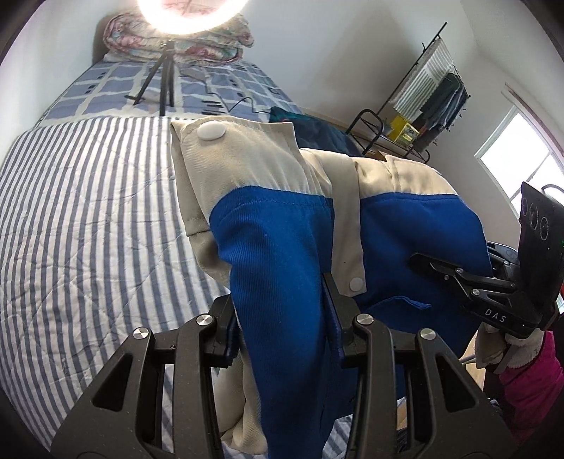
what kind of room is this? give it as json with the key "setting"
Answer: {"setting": "bedroom"}
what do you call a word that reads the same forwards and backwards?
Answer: a palindrome
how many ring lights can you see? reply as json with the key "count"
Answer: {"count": 1}
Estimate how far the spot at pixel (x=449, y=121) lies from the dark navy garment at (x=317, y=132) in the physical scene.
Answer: 2328 mm
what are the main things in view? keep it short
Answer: bed, blue and cream garment, ring light on a tripod, clothes rack, window, black grippers
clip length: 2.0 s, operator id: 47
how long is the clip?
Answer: 2.0 s
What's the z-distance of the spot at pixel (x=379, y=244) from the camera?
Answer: 179 mm
